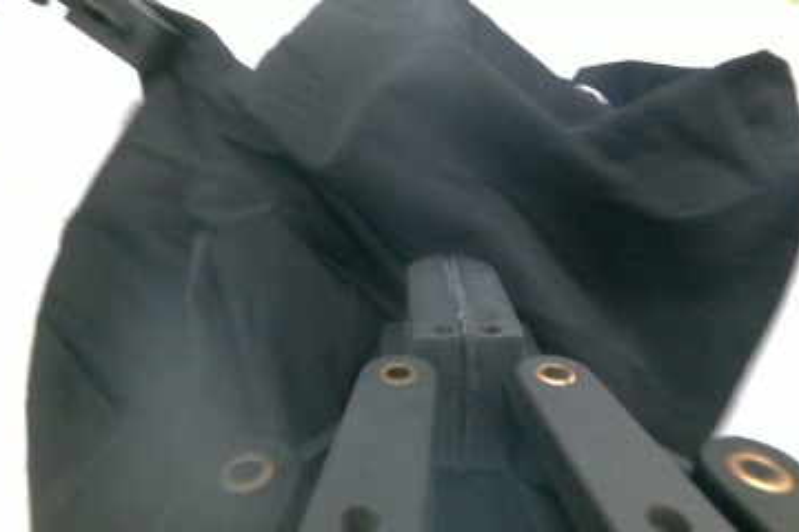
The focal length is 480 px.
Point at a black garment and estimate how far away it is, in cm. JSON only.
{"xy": [398, 147], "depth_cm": 14.3}
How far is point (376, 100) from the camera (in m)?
0.145
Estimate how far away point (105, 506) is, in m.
0.102
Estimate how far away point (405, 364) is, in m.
0.074
